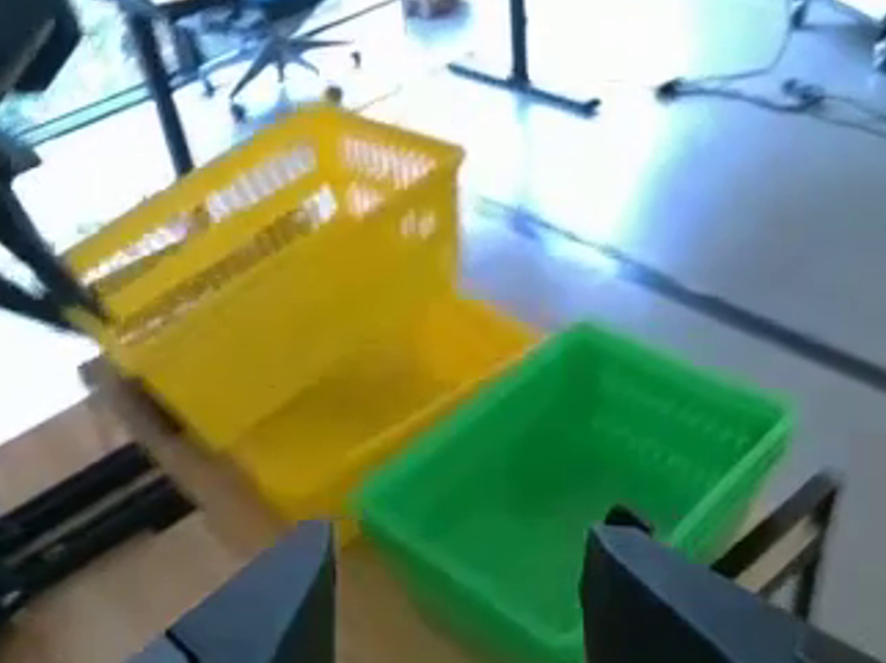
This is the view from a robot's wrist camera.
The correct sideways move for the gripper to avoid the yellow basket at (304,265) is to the right.
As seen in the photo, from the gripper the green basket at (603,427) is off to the right.
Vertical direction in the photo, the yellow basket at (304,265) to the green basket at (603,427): down.
